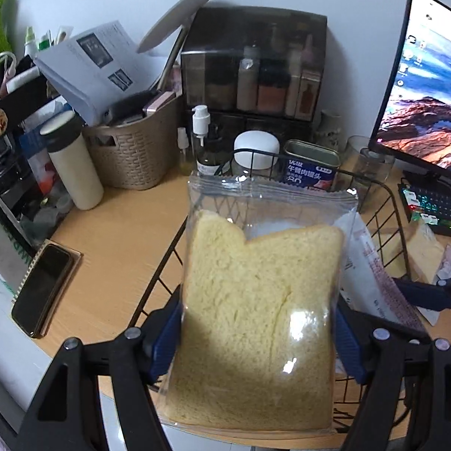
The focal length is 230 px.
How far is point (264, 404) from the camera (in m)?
0.075
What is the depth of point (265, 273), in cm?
10.0
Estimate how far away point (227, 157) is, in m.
0.337
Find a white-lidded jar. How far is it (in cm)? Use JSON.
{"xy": [258, 148], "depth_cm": 31.2}
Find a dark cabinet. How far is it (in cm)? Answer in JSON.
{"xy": [254, 66], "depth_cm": 30.6}
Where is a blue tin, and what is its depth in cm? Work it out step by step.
Position in the image: (309, 167)
Opposite edges: (287, 160), (336, 173)
Span in pixels = sqrt((336 - 287)^2 + (173 - 160)^2) = 51 px
Actual span ≈ 8.0 cm
Depth = focal length * actual span / span in pixels = 230 * 8.0 / 51 = 36.1 cm
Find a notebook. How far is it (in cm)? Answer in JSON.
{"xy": [71, 272], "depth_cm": 25.8}
